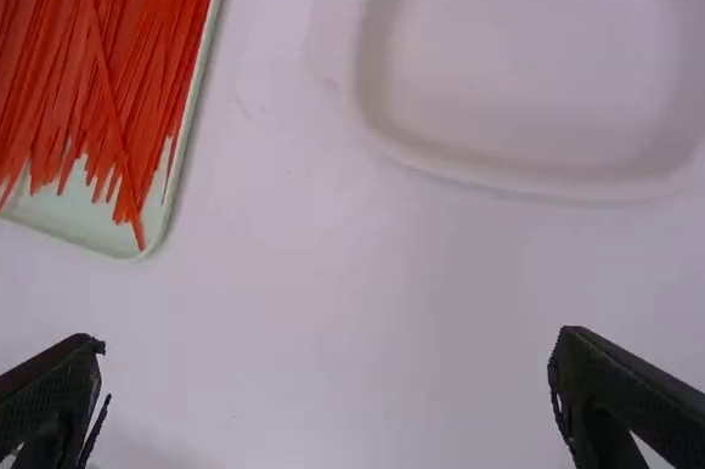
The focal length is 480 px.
Should the gripper translate right or left in the image frame to increase separation from the tray at x=82, y=220?

Right.

Compared with the white dish at x=518, y=184, is the tray at x=82, y=220 further right or left in the photo?

Left.

hey, quick one: if someone slid the white dish at x=518, y=184 over to the tray at x=82, y=220, would it be getting closer to the camera or farther from it?

Farther.

